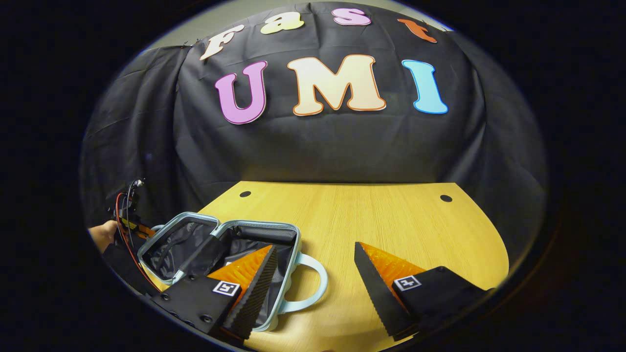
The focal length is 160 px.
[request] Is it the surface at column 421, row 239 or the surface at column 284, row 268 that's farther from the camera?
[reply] Out of the surface at column 421, row 239 and the surface at column 284, row 268, the one further from the camera is the surface at column 421, row 239.
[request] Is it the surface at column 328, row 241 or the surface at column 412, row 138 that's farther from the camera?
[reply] Out of the surface at column 328, row 241 and the surface at column 412, row 138, the one further from the camera is the surface at column 412, row 138.
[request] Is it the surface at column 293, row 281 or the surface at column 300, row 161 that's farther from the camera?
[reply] Out of the surface at column 293, row 281 and the surface at column 300, row 161, the one further from the camera is the surface at column 300, row 161.
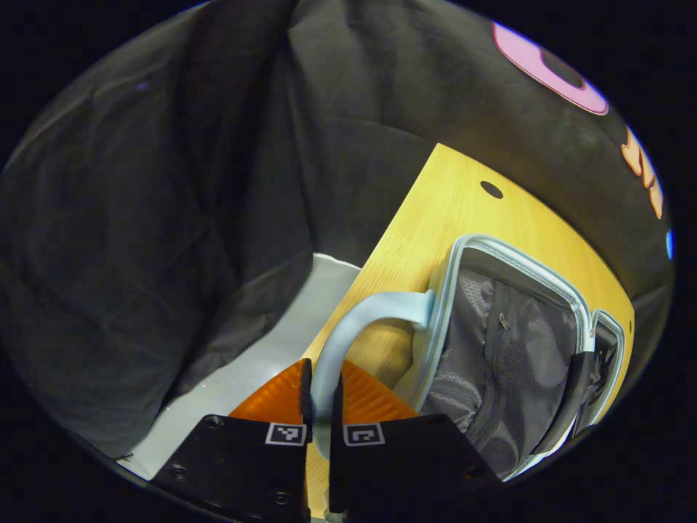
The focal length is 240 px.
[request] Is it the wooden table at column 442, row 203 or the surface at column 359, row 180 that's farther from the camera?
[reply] Out of the wooden table at column 442, row 203 and the surface at column 359, row 180, the one further from the camera is the surface at column 359, row 180.
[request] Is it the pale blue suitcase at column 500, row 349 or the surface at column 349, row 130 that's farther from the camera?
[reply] Out of the pale blue suitcase at column 500, row 349 and the surface at column 349, row 130, the one further from the camera is the surface at column 349, row 130.
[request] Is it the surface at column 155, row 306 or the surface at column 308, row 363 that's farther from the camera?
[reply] Out of the surface at column 155, row 306 and the surface at column 308, row 363, the one further from the camera is the surface at column 155, row 306.
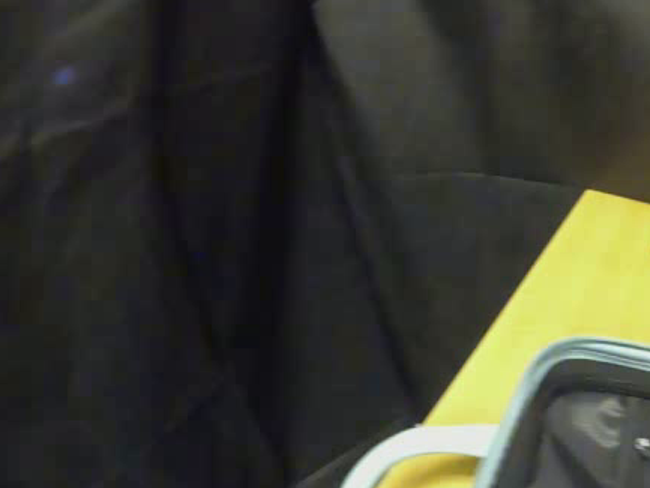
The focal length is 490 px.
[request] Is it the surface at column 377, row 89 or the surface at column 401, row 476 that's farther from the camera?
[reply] Out of the surface at column 377, row 89 and the surface at column 401, row 476, the one further from the camera is the surface at column 377, row 89.
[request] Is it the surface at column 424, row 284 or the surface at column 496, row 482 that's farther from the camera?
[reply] Out of the surface at column 424, row 284 and the surface at column 496, row 482, the one further from the camera is the surface at column 424, row 284.
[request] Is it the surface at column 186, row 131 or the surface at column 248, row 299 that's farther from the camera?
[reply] Out of the surface at column 186, row 131 and the surface at column 248, row 299, the one further from the camera is the surface at column 248, row 299.
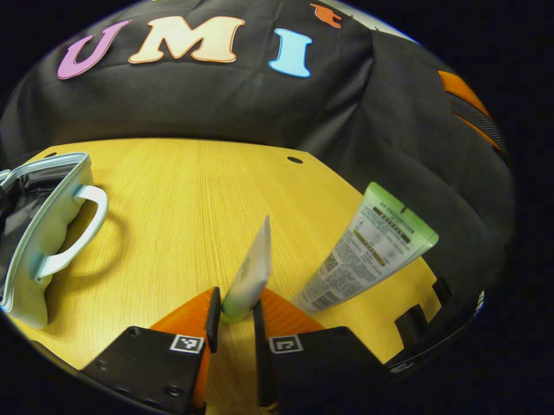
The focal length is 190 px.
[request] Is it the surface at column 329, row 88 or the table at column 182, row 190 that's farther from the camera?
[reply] Out of the surface at column 329, row 88 and the table at column 182, row 190, the one further from the camera is the surface at column 329, row 88.
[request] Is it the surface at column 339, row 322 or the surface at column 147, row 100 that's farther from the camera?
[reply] Out of the surface at column 339, row 322 and the surface at column 147, row 100, the one further from the camera is the surface at column 147, row 100.
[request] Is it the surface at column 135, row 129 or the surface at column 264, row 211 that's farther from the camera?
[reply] Out of the surface at column 135, row 129 and the surface at column 264, row 211, the one further from the camera is the surface at column 135, row 129.
